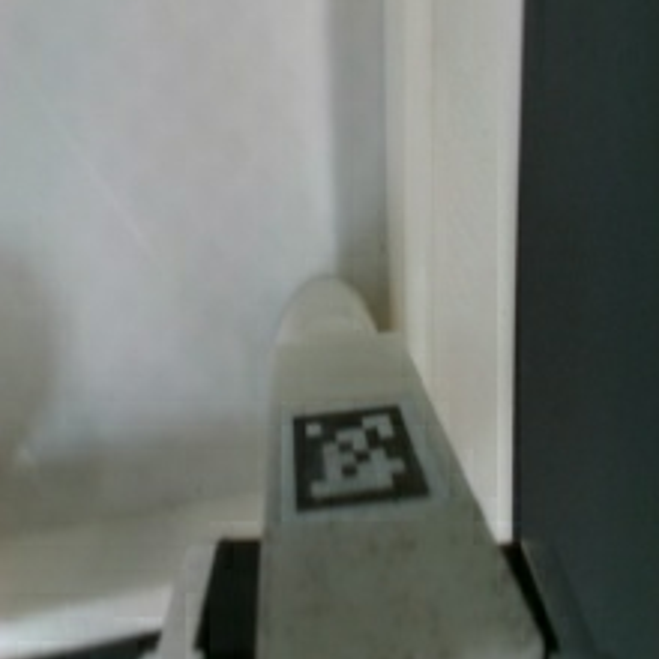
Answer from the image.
Depth estimate for pixel (103, 325), please. No need to be exact. Spell it out. Answer: five inches
Depth estimate for pixel (298, 289), please. No need to be exact. Spell it out. Answer: six inches
Depth estimate for pixel (70, 495), please. No need to be exact. Spell it out. Answer: six inches
Depth estimate for pixel (621, 304), please. No need to be exact. Spell it out. Answer: six inches
Depth estimate for pixel (223, 202), please. No need to be exact. Spell it out. Answer: five inches
Depth estimate for pixel (157, 94), please. No need to be exact. Spell it out. Answer: five inches
